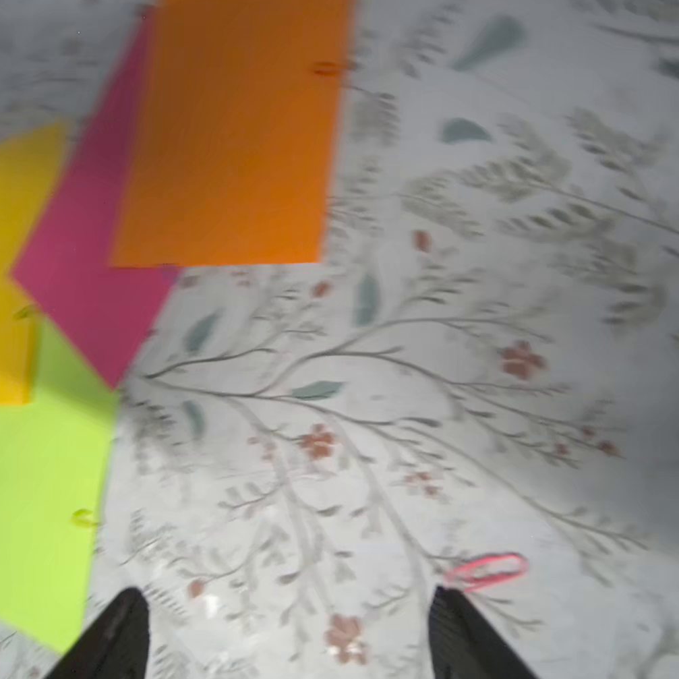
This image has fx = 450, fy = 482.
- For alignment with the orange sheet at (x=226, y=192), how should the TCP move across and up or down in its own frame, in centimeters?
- left: 4.2 cm, then up: 5.1 cm
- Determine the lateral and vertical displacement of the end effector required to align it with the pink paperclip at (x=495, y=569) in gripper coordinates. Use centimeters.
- right: 7.3 cm, then down: 5.1 cm
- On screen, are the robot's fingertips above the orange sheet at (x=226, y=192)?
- no
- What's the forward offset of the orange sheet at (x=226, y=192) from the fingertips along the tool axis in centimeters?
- 21.3 cm
